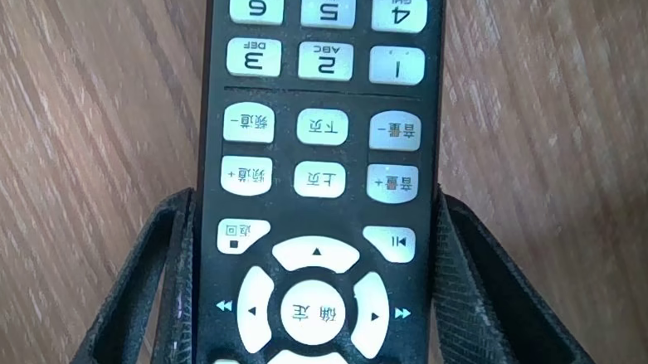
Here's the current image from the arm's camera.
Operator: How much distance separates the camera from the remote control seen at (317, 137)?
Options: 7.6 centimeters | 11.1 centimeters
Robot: 11.1 centimeters
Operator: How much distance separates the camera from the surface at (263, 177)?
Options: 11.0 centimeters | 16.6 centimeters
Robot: 11.0 centimeters
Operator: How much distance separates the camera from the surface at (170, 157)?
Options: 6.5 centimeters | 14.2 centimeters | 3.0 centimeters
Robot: 14.2 centimeters
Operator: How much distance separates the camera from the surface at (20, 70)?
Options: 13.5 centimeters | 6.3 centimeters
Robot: 13.5 centimeters
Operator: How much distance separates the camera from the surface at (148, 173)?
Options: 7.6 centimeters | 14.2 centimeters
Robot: 14.2 centimeters
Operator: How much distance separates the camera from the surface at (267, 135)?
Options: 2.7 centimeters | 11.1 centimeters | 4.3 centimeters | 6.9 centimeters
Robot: 11.1 centimeters
